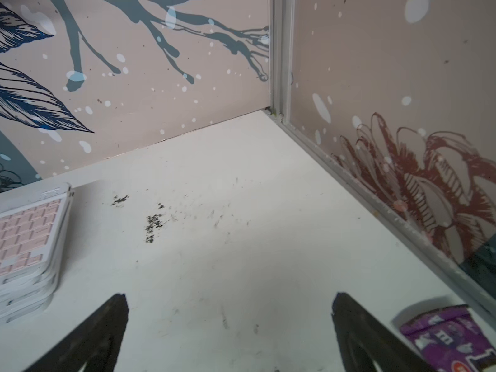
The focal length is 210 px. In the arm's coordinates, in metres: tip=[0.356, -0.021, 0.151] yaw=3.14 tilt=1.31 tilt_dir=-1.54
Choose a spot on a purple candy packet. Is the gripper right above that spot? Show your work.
Purple candy packet: at (456, 339)
Going straight down, the gripper lands at: (253, 371)
Offset right in the picture ≈ 0.169 m
Offset up in the picture ≈ 0.014 m
Picture right, in the arm's axes = (cos(yaw), sin(yaw)) = (cos(3.14), sin(3.14)) = (-1.000, 0.002)
Picture up, in the arm's axes = (-sin(yaw), cos(yaw)) = (-0.002, -1.000)
Move = offset right · picture right + offset up · picture up = 0.169 · (-1.000, 0.002) + 0.014 · (-0.002, -1.000) = (-0.169, -0.014) m
Target = tip + move = (0.356, -0.021) + (-0.169, -0.014) = (0.187, -0.035) m
Distance to move = √((-0.169)² + (-0.014)²) = 0.170 m
Lined up (within 0.02 m)? 0.170 ≥ 0.02, so no
